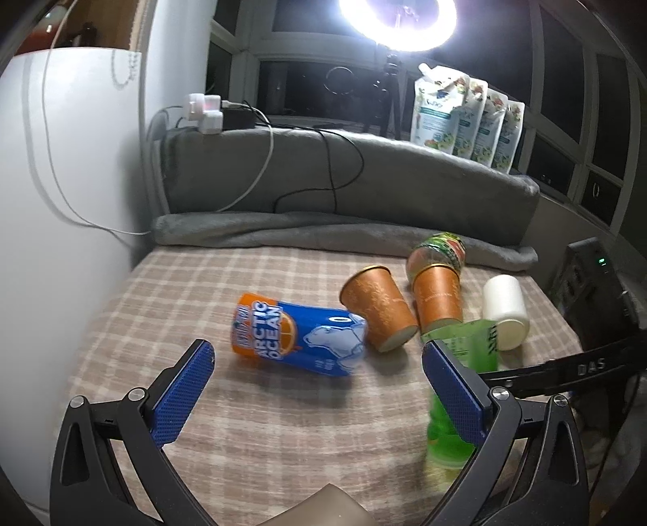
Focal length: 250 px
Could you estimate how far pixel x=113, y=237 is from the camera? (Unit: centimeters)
31.9 cm

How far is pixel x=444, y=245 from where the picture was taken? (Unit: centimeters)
31.2 cm

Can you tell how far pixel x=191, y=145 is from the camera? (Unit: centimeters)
35.3 cm

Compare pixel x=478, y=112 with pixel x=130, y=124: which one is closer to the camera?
pixel x=130, y=124

